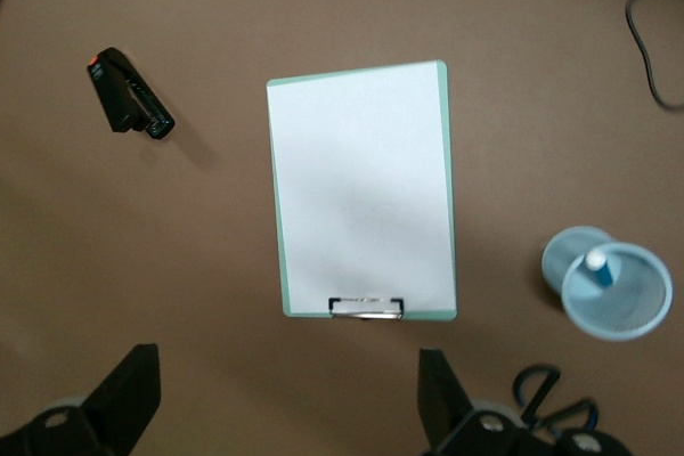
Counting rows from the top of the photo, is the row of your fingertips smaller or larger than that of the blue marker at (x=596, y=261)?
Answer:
Larger.
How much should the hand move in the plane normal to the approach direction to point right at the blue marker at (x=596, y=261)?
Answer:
25.7 cm right, 2.3 cm down.
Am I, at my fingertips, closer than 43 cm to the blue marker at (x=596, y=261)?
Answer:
Yep.
